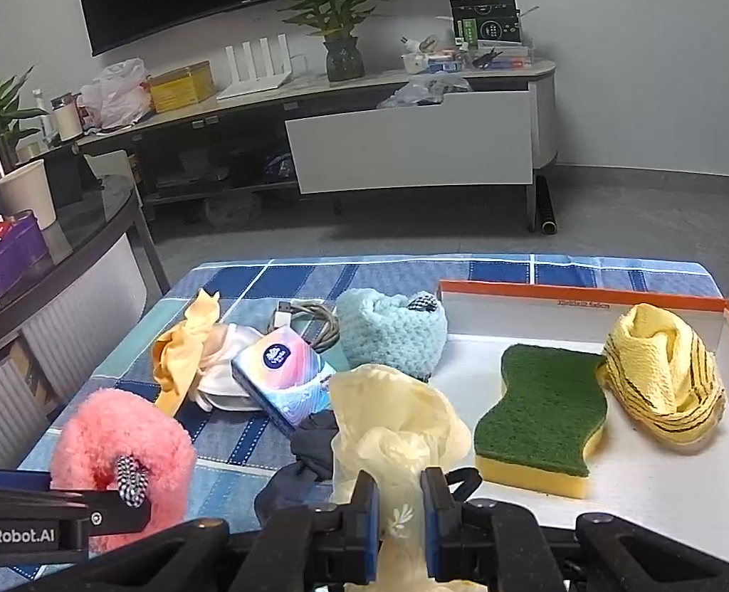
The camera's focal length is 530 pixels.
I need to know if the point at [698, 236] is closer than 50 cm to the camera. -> Nope
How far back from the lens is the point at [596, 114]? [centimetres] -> The point at [596, 114] sits about 151.6 cm away.
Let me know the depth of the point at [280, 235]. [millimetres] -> 1652 mm from the camera.
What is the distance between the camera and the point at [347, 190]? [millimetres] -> Looks like 1370 mm.
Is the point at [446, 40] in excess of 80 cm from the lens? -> Yep
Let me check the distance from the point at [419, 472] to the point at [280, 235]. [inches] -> 61.5 in
